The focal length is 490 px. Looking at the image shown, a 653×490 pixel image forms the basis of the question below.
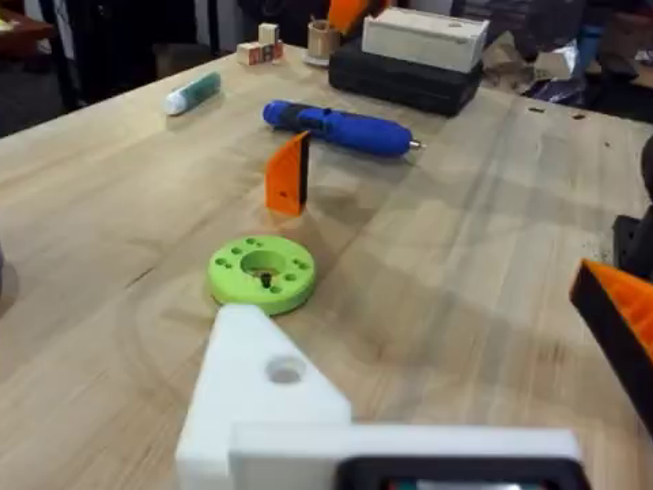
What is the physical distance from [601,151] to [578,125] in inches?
4.06

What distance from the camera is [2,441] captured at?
297mm

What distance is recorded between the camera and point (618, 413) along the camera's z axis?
0.34 meters

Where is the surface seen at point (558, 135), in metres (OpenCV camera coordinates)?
(0.364, -0.172, 0.764)

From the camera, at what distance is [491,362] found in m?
0.37

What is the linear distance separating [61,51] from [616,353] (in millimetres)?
2849

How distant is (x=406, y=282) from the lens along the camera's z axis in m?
0.44

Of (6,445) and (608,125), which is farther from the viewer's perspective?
(608,125)

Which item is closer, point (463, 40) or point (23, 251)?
point (23, 251)

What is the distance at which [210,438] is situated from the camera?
0.11 m

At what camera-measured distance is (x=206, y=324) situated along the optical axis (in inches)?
15.12

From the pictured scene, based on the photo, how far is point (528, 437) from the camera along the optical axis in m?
0.10

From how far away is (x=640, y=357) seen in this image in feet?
0.52

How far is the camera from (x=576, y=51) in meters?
1.63

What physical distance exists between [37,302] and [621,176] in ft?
2.28

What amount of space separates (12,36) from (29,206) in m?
1.12

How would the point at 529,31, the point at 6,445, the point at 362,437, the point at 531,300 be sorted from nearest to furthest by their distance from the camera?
the point at 362,437, the point at 6,445, the point at 531,300, the point at 529,31

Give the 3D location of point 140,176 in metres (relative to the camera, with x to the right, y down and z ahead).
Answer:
(-0.207, -0.077, 0.564)

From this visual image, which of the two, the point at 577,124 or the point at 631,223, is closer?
the point at 631,223

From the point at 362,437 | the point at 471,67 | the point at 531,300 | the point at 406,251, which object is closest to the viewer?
the point at 362,437

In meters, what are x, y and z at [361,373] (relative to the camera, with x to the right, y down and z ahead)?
(0.025, 0.093, 0.355)

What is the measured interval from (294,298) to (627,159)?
1.920 feet

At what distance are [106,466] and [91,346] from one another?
3.88 inches
